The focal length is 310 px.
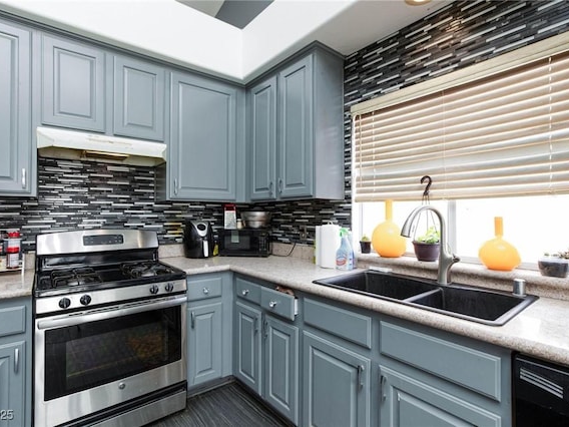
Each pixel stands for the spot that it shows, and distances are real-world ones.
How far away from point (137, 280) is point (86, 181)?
96 centimetres

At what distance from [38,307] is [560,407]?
6.47 feet

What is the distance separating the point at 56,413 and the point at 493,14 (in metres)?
2.89

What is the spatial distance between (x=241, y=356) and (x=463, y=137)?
1.89 m

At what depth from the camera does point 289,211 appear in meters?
2.64

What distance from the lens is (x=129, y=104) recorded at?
2.07 m

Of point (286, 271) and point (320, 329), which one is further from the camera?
point (286, 271)

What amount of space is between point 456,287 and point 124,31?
8.03ft

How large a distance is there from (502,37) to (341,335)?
1.60 metres

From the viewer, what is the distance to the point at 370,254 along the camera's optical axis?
2.02 meters

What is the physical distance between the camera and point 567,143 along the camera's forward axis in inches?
52.1

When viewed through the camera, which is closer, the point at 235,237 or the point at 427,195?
the point at 427,195

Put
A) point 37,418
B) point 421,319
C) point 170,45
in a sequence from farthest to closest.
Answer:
1. point 170,45
2. point 37,418
3. point 421,319

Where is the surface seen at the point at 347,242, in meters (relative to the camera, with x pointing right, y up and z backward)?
(0.39, -0.18, -1.92)

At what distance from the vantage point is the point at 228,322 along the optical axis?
6.99ft

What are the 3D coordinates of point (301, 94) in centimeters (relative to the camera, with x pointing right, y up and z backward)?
(11, 81, -209)

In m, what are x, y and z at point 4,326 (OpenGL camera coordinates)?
(-1.29, -0.52, -1.38)

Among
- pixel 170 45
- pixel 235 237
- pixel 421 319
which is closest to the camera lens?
pixel 421 319

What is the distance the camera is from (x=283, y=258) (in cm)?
249

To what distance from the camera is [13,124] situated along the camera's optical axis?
5.50ft

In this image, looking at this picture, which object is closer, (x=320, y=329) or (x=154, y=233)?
(x=320, y=329)

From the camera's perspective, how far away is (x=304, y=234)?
2.48m

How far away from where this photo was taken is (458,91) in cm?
165
